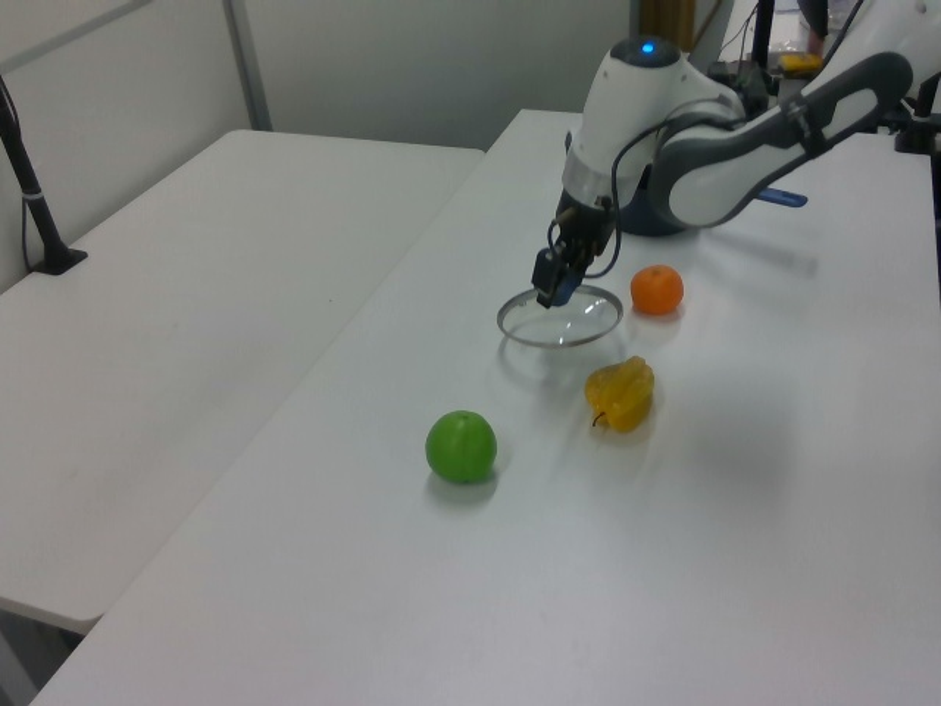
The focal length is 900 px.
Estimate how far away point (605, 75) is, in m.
0.929
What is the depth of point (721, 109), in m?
0.928
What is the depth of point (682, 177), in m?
0.883
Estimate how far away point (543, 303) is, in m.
1.148
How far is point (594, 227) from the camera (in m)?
1.052
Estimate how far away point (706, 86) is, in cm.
93.7
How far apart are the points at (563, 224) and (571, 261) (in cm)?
5.5
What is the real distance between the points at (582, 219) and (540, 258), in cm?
7.0
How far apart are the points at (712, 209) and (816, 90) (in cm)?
14.3
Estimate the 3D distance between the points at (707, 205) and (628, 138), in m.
0.122
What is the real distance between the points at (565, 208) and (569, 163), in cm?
5.8
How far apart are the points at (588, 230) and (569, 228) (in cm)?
2.3
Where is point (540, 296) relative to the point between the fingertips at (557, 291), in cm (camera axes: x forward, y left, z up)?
-3.8, 2.6, -0.8
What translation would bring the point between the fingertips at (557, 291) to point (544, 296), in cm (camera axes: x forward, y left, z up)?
-4.3, 2.1, -0.9
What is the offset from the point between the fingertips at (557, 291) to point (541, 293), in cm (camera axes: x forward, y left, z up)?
-4.2, 2.5, -0.5
